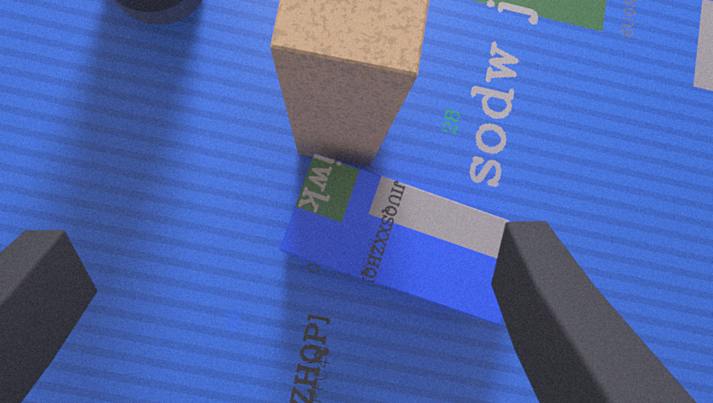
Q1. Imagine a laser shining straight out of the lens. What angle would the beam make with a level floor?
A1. Approx. 82 deg.

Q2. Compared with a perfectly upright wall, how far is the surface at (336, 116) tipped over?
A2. Approx. 0 deg.

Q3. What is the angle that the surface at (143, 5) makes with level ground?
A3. Approx. 90 deg.

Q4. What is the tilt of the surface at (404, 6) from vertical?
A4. Approx. 90 deg.

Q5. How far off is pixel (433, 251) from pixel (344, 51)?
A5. Approx. 5.1 inches.

